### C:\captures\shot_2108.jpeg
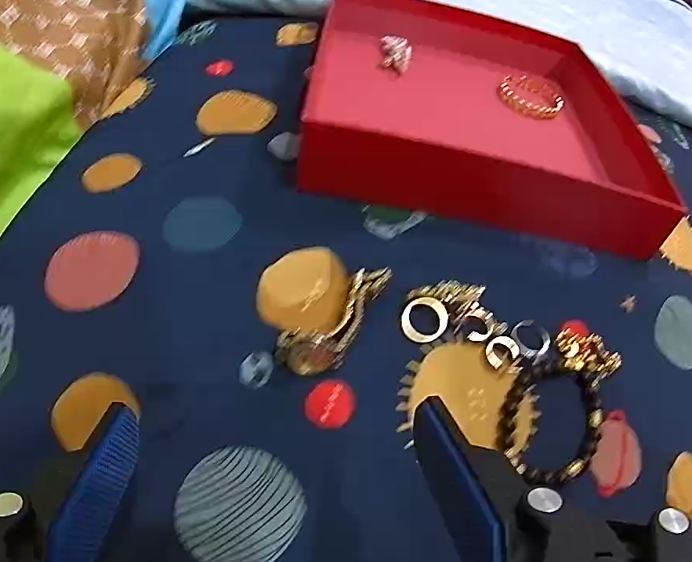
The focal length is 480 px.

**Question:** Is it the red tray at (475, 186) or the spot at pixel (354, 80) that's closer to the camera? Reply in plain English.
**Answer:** The red tray at (475, 186) is closest.

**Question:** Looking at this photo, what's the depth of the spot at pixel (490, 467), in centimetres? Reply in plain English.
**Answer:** The camera is 8.9 cm from the spot at pixel (490, 467).

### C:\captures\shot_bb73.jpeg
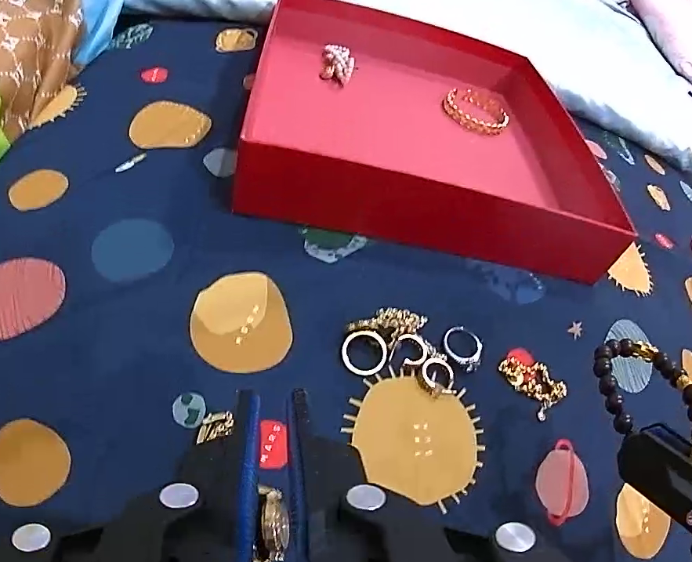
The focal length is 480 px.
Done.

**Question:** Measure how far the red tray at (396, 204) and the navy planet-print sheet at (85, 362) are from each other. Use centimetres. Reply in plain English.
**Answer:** Around 16.4 cm.

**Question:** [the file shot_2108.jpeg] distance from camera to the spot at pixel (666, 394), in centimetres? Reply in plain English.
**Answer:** Around 22.5 cm.

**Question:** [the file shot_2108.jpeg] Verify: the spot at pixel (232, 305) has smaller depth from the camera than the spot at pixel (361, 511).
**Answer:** No.

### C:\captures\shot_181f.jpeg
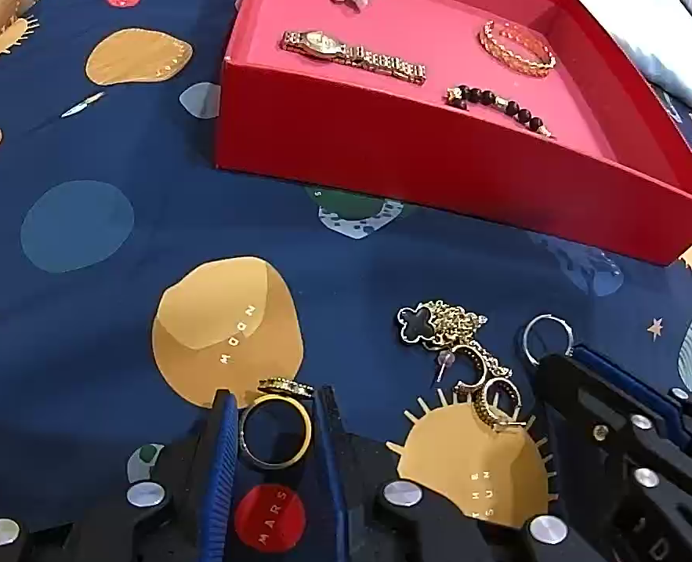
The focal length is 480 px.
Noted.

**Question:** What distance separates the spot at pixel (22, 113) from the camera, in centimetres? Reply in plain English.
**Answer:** It's roughly 16.6 cm from the lens.

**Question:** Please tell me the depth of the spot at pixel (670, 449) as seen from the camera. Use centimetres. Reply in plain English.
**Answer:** 10.5 cm, roughly.

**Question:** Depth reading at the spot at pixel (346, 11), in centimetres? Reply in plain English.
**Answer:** Somewhere near 27.0 cm.

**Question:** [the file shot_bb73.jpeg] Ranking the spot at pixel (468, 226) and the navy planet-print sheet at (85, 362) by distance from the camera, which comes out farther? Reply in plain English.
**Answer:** Probably the spot at pixel (468, 226).

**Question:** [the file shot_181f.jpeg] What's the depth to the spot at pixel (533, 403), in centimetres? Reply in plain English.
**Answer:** The depth is 16.2 cm.

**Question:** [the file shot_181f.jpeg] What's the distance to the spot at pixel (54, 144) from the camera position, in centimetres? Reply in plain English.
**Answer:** 16.1 cm or so.

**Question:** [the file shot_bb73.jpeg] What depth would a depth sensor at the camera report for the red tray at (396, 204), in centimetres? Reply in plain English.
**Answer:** Roughly 24.1 cm from the viewpoint.

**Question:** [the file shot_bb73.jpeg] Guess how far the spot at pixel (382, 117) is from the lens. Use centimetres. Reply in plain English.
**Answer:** I'd estimate 34.7 cm.

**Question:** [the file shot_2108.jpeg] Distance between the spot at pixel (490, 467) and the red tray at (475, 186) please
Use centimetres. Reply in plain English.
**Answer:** Straight line: 18.6 cm.

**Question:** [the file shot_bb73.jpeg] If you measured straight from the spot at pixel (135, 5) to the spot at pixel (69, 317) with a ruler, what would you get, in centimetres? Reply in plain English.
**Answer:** Straight line: 31.8 cm.

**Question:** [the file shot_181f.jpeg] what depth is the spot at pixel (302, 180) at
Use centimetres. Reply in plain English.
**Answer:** Approximately 17.8 cm.

